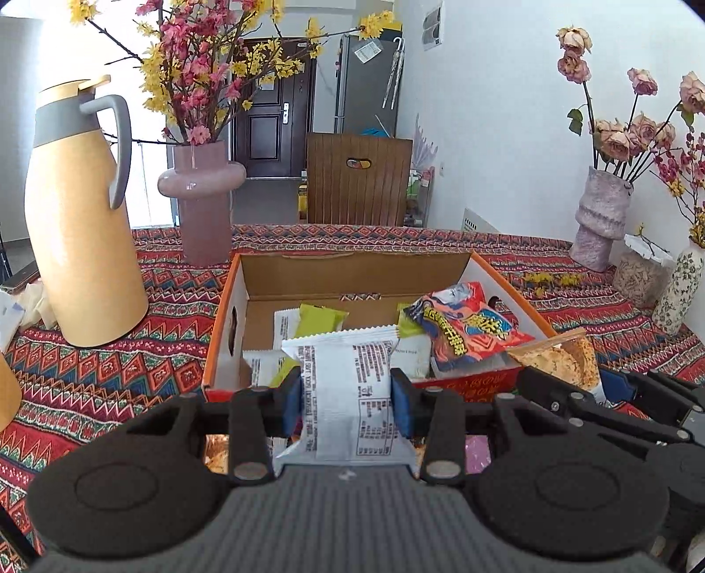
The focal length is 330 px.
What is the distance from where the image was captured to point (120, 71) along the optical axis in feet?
5.71

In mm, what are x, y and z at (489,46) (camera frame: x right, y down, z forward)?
(682, -1190, 1141)

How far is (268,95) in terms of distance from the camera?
3937 mm

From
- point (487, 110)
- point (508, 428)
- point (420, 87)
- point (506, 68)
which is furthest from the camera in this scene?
point (420, 87)

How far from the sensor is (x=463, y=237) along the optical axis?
715mm

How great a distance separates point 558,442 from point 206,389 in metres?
0.21

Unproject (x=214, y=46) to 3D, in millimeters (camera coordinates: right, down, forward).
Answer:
(-168, -310, 301)

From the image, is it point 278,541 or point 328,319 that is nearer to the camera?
point 278,541

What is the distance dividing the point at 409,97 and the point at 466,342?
2743 mm

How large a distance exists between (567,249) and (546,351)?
75.4cm

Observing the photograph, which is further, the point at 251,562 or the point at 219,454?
the point at 219,454

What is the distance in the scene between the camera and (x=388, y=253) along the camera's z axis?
0.43 m

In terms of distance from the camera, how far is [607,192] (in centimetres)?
54.0

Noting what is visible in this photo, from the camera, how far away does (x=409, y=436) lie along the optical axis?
0.10 metres

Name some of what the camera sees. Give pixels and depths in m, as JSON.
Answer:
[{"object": "tabletop", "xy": [110, 366], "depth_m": 0.290}, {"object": "cardboard box", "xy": [353, 265], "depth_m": 0.427}, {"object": "white snack packet", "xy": [348, 384], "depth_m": 0.126}]

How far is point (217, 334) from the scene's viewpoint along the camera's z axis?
0.26 meters

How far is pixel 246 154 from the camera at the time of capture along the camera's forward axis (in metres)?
4.29

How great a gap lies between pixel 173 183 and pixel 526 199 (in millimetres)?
1183
